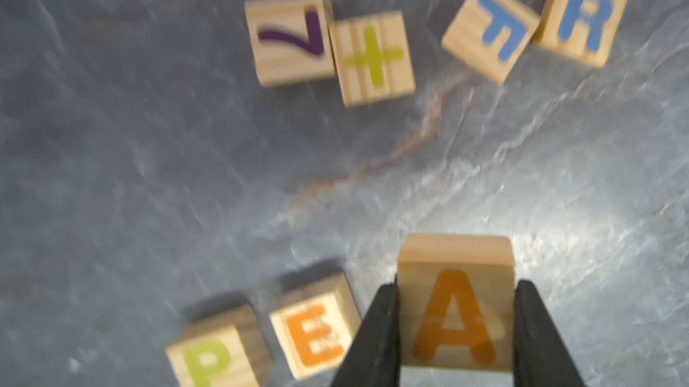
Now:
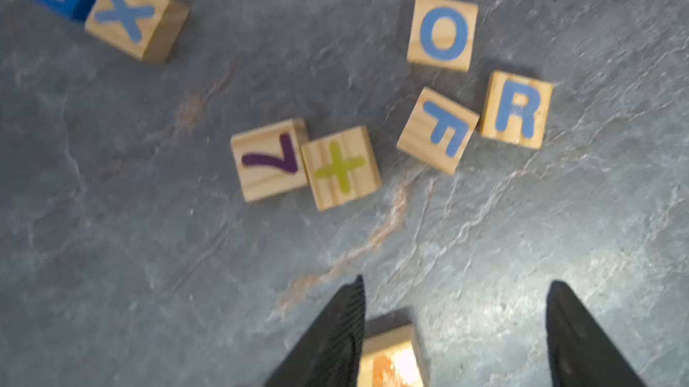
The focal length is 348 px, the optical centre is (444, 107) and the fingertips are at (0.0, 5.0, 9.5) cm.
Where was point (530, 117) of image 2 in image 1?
[598, 28]
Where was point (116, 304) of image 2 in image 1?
[98, 187]
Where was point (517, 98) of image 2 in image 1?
[587, 4]
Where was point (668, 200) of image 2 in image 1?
out of view
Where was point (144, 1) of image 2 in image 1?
out of view
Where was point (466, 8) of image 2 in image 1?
out of view
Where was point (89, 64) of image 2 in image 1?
out of view
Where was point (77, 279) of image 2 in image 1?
[53, 155]
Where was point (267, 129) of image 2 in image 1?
[290, 3]
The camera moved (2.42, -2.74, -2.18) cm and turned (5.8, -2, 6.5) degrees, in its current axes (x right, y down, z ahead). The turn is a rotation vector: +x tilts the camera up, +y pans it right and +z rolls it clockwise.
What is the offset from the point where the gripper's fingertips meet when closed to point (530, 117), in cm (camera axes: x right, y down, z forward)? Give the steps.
In image 1: (598, 28)
Lens distortion: small
Corrected for the turn = (598, 28) rotated by (-5.8, 2, -6.5) degrees = (601, 46)
Parallax in x = 601 - 530 = 71 px
Pixels from centre = 601 - 444 = 157 px
Depth = (focal length * move right - pixels from centre * move ahead) / parallax = (348 * 2.42 - 157 * (-2.18)) / 71 = (842.16 - (-342.26)) / 71 = 1184.42 / 71 = 16.7 cm
Right of the camera = (x - centre x) * depth / focal length = (530 - 444) * 16.7 / 348 = 4.1 cm
Down from the camera = (y - centre y) * depth / focal length = (117 - 107) * 16.7 / 348 = 0.5 cm
Offset = (right, down, depth) - fingertips = (4.1, 0.5, 16.7) - (0.0, 5.0, 9.5) = (4.1, -4.5, 7.2) cm
Between the fingers? no
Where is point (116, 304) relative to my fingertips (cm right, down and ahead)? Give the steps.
In image 1: (98, 187)
Lens distortion: small, but non-square pixels can throw off triangulation
Depth ~ 17.1 cm
Right of the camera ~ -16.2 cm
Down from the camera ~ 9.1 cm
Offset = (right, down, depth) - fingertips = (-16.2, 9.1, 17.1) - (0.0, 5.0, 9.5) = (-16.2, 4.1, 7.6) cm
Between the fingers? no
